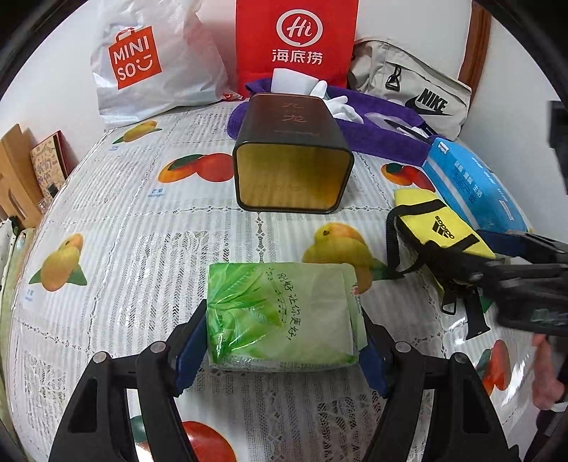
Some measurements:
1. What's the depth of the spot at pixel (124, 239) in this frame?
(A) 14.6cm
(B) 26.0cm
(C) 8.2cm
(A) 14.6cm
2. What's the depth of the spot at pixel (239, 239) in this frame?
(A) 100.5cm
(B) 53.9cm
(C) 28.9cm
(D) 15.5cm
(D) 15.5cm
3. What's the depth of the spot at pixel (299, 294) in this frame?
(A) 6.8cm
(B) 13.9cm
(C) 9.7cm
(C) 9.7cm
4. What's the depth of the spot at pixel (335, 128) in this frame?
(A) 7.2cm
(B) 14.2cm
(B) 14.2cm
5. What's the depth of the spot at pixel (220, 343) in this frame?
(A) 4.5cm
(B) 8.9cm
(B) 8.9cm
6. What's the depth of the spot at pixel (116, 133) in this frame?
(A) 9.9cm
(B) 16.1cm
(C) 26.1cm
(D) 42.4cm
(C) 26.1cm
